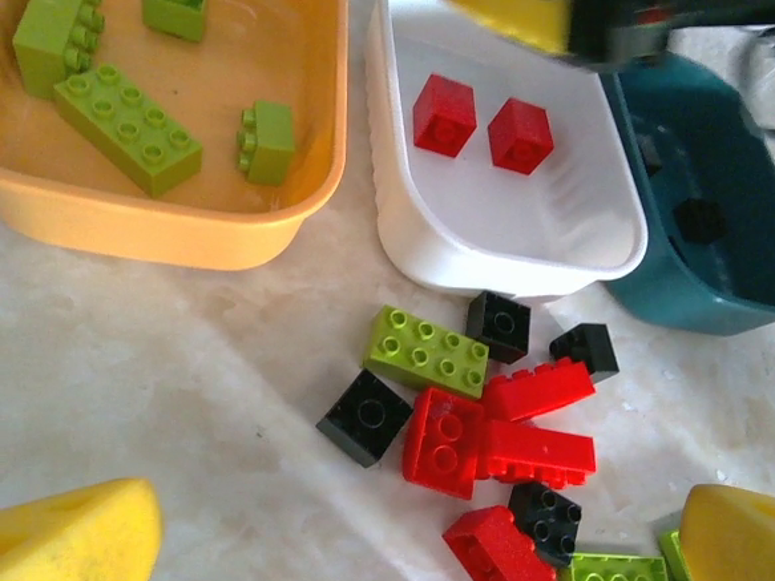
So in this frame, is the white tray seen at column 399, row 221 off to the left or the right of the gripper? left
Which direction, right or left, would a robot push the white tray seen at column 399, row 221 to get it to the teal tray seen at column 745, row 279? right
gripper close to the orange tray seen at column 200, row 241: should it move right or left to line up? left
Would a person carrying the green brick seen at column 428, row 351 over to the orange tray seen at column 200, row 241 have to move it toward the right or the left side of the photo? left
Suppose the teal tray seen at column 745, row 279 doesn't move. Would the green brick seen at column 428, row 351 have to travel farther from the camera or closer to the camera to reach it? farther
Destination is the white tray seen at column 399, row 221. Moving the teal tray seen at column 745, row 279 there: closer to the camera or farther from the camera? closer
